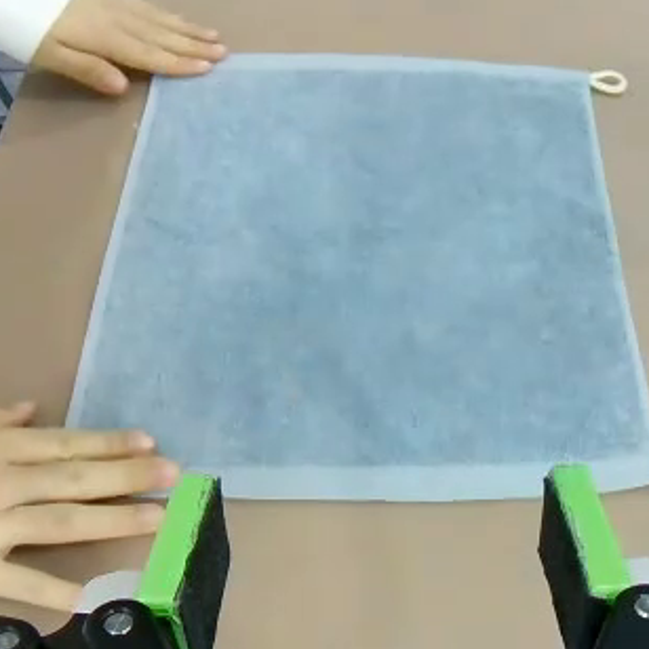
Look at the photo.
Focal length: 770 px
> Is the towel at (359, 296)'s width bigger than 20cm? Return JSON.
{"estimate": true}
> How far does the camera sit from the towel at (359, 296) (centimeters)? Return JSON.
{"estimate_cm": 46.2}
